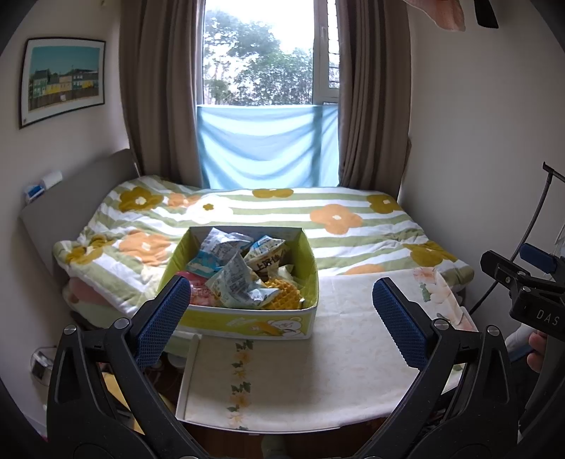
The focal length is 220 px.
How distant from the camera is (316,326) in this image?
427 mm

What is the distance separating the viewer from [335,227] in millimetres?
1101

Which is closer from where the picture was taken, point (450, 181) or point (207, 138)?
point (450, 181)

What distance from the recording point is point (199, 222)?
1.113 m

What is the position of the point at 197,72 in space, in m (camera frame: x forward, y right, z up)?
(1.243, -0.617, 1.047)

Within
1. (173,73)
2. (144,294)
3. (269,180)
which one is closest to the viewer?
(144,294)

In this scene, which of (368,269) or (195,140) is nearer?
(368,269)

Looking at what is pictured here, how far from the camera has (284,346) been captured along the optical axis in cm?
38.6

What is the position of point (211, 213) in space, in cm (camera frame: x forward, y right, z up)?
(117.4, -39.5, 1.8)

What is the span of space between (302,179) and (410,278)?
51.77 inches

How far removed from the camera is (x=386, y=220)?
3.758ft

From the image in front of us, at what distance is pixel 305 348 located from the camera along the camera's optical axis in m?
0.380

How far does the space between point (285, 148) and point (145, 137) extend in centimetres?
108.1

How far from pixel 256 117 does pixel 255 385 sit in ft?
5.183

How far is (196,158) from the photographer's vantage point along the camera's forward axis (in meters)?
1.508

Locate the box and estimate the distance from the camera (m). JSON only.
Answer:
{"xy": [247, 323], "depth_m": 0.352}

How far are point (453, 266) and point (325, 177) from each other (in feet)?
4.062

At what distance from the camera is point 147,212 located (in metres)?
1.069
